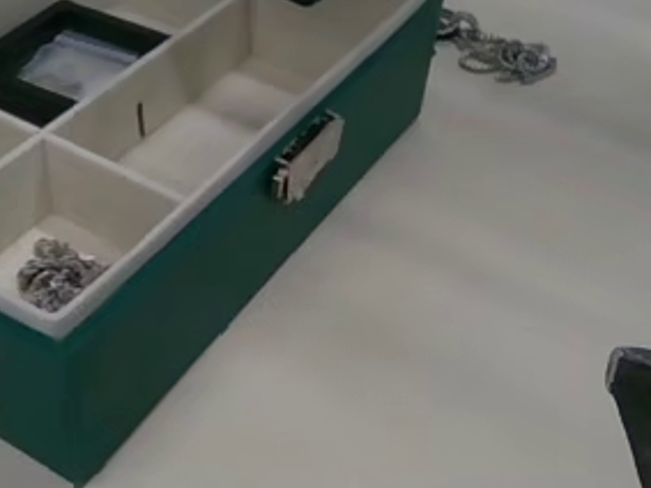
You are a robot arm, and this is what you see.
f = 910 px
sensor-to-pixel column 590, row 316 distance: 320 millimetres
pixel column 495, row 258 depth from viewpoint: 338 millimetres
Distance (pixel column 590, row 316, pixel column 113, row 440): 168 millimetres
